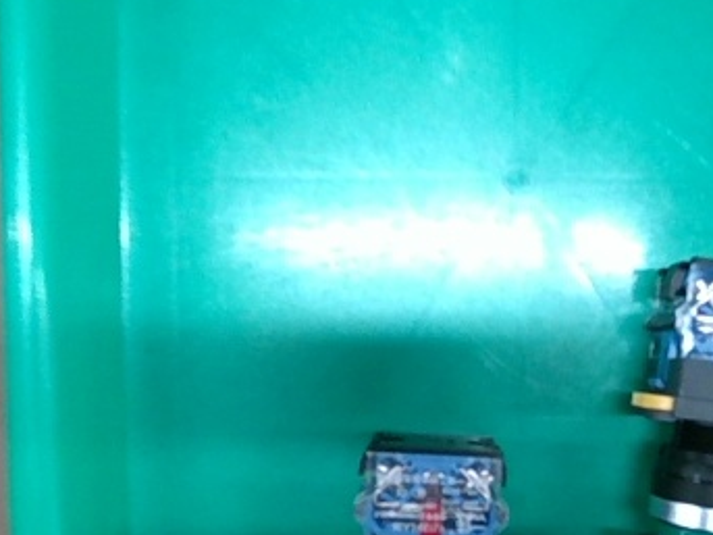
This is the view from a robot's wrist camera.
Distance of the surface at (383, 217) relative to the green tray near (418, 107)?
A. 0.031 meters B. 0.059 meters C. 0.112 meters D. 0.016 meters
A
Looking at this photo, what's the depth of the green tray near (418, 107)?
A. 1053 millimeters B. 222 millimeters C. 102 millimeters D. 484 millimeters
B
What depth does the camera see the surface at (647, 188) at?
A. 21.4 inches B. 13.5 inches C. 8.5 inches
C
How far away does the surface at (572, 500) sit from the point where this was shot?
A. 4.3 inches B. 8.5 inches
B
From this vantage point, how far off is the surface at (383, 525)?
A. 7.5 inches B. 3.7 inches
A
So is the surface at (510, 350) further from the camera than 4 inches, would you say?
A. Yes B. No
A
